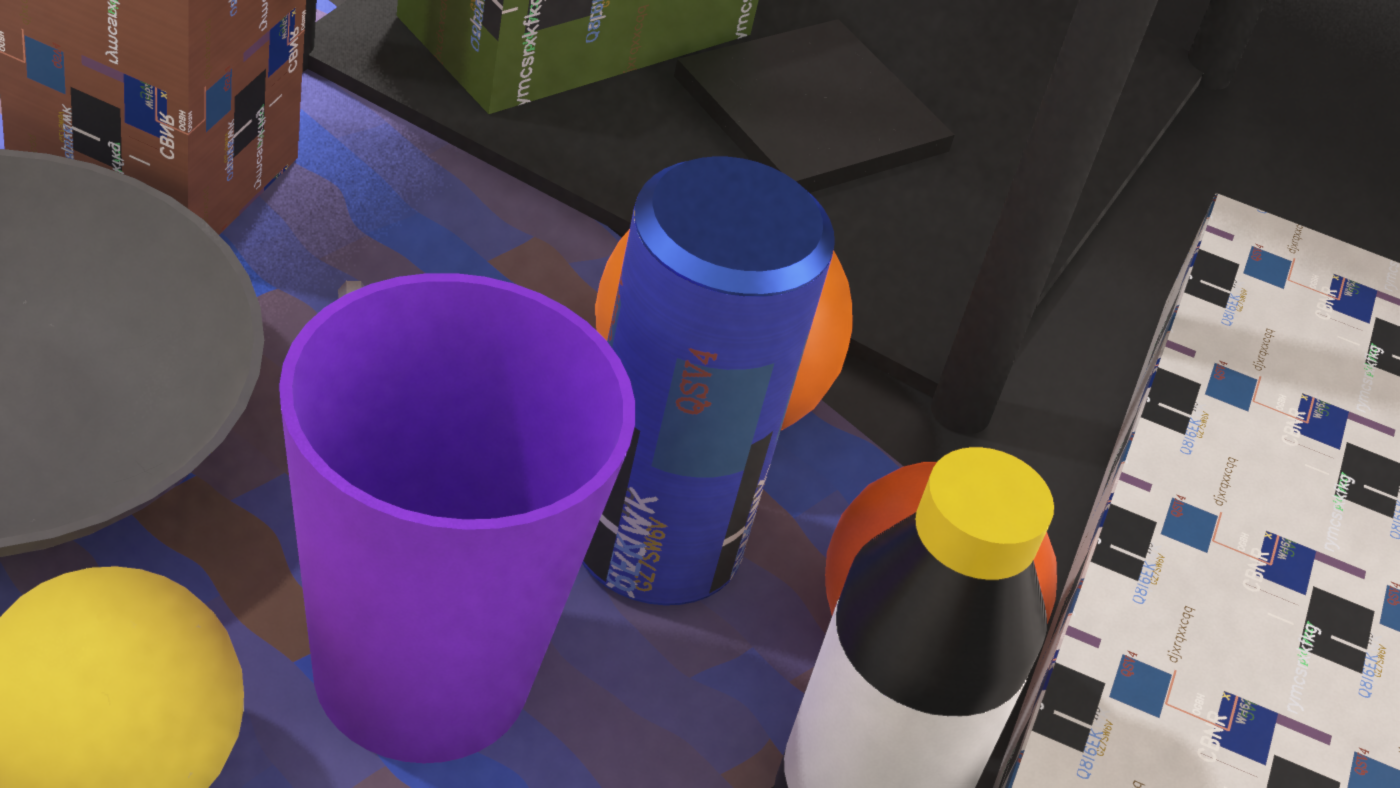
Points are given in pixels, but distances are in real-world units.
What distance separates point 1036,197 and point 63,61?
302 mm

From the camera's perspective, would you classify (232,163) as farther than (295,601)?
Yes

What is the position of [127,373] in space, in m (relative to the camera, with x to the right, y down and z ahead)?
(-0.175, -0.006, 0.635)

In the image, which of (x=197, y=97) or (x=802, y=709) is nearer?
(x=802, y=709)

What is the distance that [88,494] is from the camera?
599 millimetres

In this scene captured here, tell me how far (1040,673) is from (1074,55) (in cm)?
17.5

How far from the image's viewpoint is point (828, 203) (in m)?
0.750

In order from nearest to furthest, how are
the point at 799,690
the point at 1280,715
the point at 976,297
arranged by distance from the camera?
the point at 1280,715, the point at 799,690, the point at 976,297

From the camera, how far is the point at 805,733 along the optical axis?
54.3 cm

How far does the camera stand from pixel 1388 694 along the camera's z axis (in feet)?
1.870

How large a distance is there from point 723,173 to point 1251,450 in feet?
0.643

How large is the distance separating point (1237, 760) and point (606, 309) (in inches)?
8.97

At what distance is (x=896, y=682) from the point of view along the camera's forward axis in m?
0.501

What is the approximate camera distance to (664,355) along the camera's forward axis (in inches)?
21.33

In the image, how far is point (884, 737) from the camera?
515mm

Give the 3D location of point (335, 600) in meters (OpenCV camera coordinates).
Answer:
(-0.090, 0.051, 0.514)

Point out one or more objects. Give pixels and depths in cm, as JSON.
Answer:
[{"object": "can", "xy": [705, 368], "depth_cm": 54.0}, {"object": "cup", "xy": [445, 443], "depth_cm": 56.4}]

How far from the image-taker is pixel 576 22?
2.448 feet
